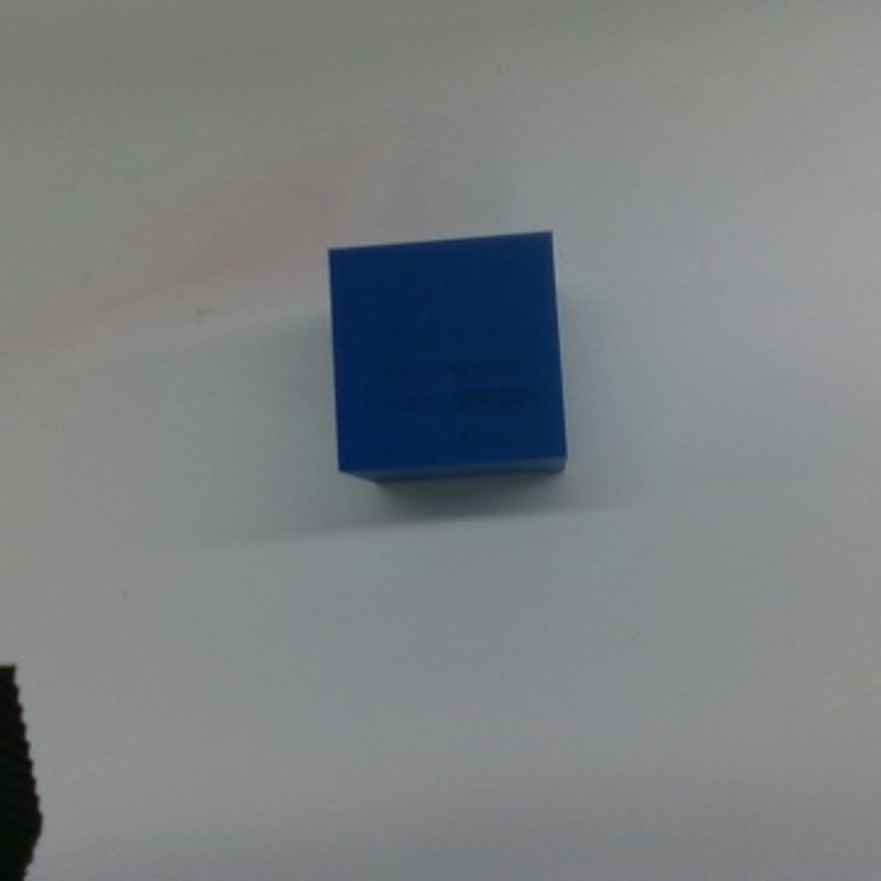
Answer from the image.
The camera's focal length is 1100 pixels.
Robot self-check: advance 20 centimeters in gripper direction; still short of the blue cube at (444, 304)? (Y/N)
N
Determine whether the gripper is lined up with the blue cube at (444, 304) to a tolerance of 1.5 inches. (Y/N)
Y
